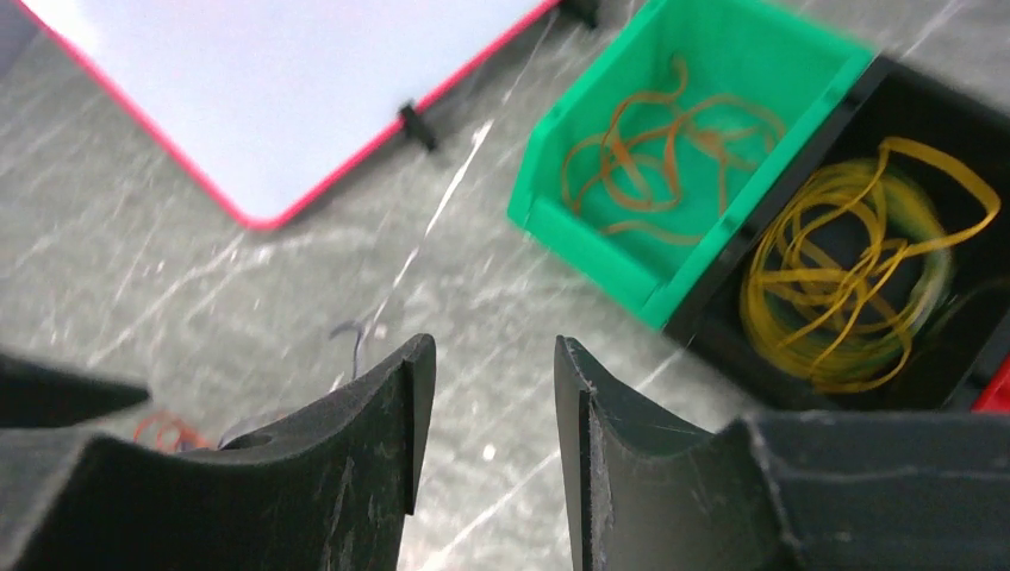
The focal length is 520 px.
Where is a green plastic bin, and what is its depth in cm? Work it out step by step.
Position in the image: (755, 52)
Endpoints: (596, 59), (763, 192)
Size in the image = sqrt((763 - 596)**2 + (192 - 59)**2) = 213 px
Real size ~ 11.8 cm
Depth = focal length * real size / size in the image = 520 * 11.8 / 213 = 28.8 cm
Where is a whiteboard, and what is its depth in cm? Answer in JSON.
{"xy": [268, 86], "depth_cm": 35.6}
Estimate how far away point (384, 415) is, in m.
0.095
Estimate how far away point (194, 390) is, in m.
0.378
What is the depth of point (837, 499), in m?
0.031
